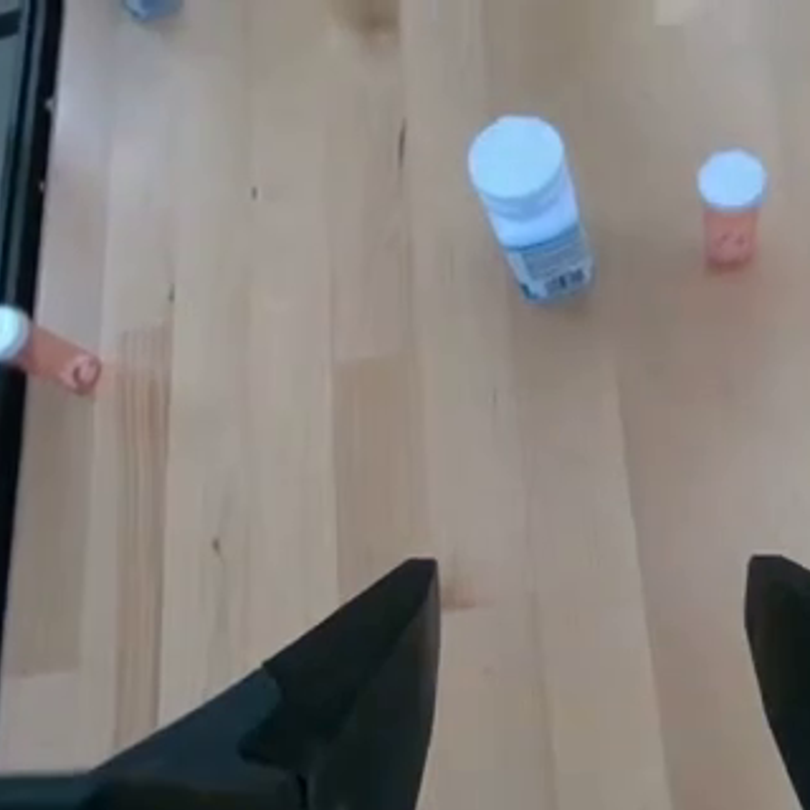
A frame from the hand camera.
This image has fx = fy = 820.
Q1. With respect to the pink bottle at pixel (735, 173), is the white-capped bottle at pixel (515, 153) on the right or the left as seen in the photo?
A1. left

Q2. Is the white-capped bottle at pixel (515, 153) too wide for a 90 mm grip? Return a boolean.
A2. false

